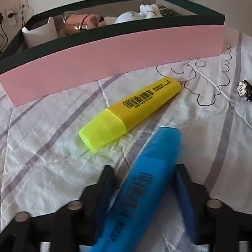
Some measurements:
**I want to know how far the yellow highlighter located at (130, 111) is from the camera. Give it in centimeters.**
approx. 14.1 cm

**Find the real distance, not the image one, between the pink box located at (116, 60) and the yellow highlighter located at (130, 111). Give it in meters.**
approx. 0.078 m

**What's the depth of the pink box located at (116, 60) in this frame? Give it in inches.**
approx. 7.5 in

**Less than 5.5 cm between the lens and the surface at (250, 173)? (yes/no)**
no

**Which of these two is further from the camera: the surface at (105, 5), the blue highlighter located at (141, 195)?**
the surface at (105, 5)

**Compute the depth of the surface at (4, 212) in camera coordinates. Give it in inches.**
approx. 4.1 in

